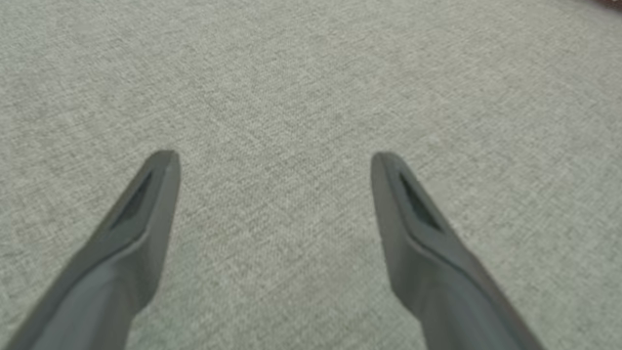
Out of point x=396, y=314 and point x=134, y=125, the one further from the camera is point x=134, y=125.
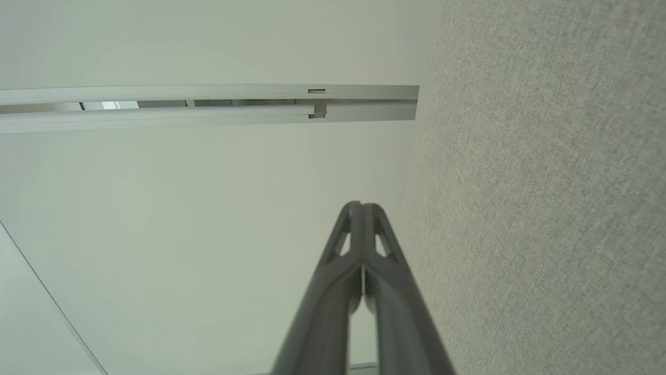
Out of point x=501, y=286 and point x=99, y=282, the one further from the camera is point x=99, y=282.
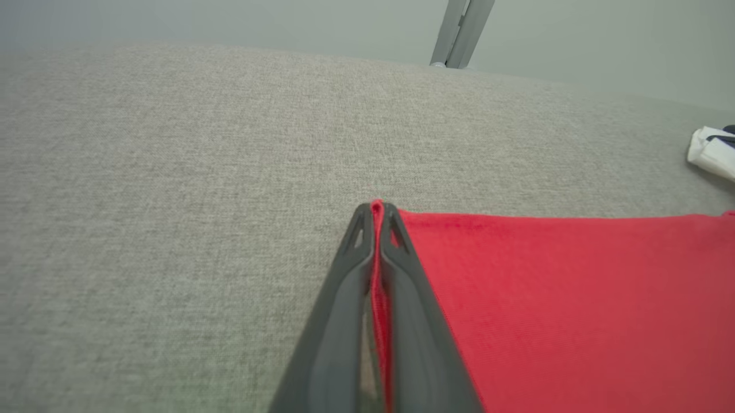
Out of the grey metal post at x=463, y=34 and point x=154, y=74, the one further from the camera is the grey metal post at x=463, y=34.
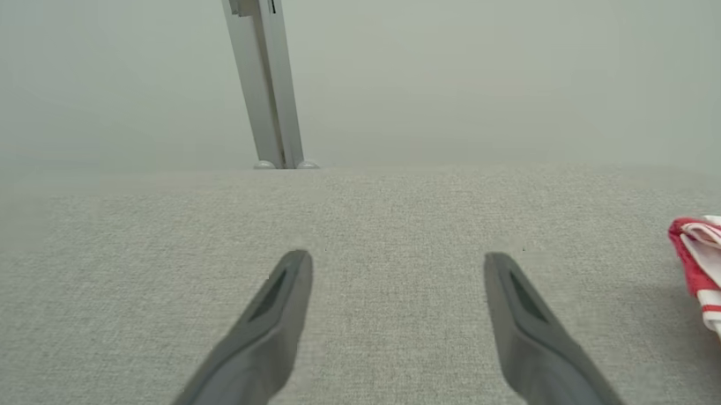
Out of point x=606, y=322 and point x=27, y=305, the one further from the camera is point x=27, y=305.
